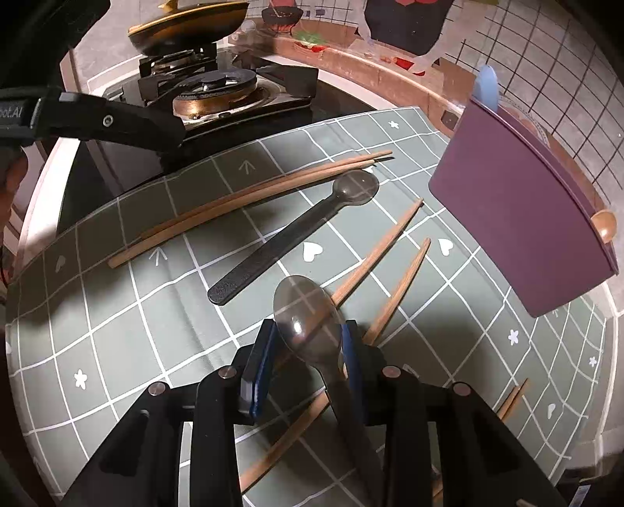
The distance from the camera to pixel x=385, y=281 is 15.2 cm.
Looking through the camera, pixel x=348, y=302 is about 14.2 cm away.
From the viewpoint of this photo, pixel x=396, y=419 is 5.5 cm away.
